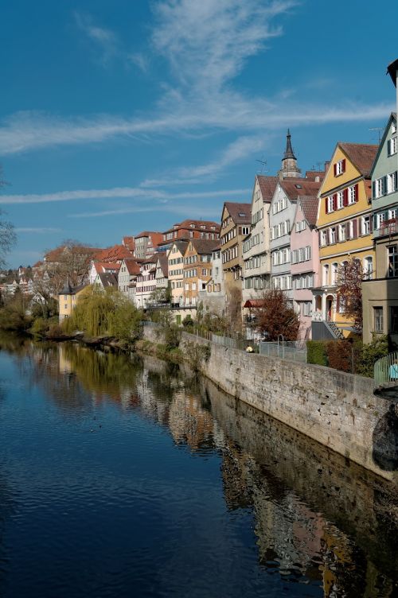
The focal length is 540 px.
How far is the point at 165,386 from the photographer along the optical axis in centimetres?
3866

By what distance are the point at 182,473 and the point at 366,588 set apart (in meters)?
8.91

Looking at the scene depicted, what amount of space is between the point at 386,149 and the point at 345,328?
9695 mm

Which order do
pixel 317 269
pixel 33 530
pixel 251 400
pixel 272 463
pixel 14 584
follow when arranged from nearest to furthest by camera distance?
1. pixel 14 584
2. pixel 33 530
3. pixel 272 463
4. pixel 251 400
5. pixel 317 269

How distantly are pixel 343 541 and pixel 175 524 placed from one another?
468 cm

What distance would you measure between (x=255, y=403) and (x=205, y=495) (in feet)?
38.8

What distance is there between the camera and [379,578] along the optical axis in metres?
12.7

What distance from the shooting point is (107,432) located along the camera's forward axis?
86.5 feet

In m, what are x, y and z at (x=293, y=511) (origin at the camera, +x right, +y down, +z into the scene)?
(2.87, 6.49, 16.58)

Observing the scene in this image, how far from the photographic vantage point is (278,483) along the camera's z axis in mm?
18875

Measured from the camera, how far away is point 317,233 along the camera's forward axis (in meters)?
36.6

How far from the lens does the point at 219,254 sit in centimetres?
6606

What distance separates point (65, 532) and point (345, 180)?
25017 mm

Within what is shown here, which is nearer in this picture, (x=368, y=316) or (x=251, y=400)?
(x=368, y=316)

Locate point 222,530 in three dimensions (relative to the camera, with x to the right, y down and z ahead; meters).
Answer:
(0.66, 6.54, 15.34)

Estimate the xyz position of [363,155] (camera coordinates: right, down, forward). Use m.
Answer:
(9.64, -8.42, 31.91)

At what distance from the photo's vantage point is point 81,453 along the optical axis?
22.8 m

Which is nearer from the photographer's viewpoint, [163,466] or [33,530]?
[33,530]

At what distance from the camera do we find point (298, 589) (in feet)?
40.8

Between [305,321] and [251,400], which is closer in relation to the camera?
[251,400]

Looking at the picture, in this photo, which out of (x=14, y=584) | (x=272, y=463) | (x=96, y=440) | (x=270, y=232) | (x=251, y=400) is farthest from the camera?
(x=270, y=232)

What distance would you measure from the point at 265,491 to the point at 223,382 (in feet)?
58.4

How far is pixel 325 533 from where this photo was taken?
49.3ft
